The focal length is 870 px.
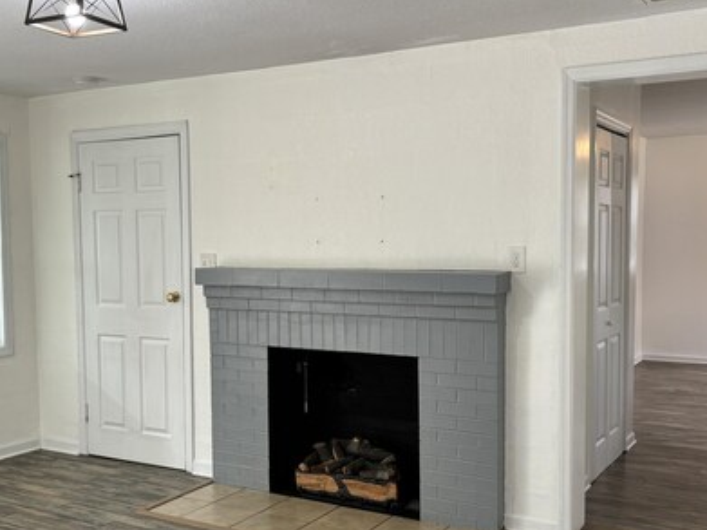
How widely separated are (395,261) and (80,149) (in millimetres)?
2233

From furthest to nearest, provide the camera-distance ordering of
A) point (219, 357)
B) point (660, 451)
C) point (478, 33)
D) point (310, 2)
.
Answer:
point (660, 451)
point (219, 357)
point (478, 33)
point (310, 2)

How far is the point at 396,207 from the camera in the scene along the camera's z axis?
14.2 feet

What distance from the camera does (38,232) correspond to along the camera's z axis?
5536mm

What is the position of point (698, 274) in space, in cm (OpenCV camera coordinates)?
(358, 10, 936)

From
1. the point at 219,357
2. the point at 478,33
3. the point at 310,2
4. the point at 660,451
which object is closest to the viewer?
the point at 310,2

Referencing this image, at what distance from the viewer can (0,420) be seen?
532cm

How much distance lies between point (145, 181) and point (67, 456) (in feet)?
6.02

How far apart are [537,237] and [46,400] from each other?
3.41 meters

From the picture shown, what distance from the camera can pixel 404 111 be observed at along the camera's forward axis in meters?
4.30

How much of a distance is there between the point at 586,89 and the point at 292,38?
52.7 inches

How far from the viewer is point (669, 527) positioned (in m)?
4.14

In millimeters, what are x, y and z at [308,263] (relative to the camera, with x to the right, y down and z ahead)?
(-241, -8, 4592)

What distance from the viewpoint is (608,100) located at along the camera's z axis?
4872 millimetres

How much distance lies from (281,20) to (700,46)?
1685mm

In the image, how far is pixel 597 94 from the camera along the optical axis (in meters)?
4.67

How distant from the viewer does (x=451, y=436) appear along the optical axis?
4102 mm

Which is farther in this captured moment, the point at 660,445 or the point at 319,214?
the point at 660,445

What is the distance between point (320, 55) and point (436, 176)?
83cm

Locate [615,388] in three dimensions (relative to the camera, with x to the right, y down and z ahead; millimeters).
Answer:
(1554, 736, 5282)

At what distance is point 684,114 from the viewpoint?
25.3 ft
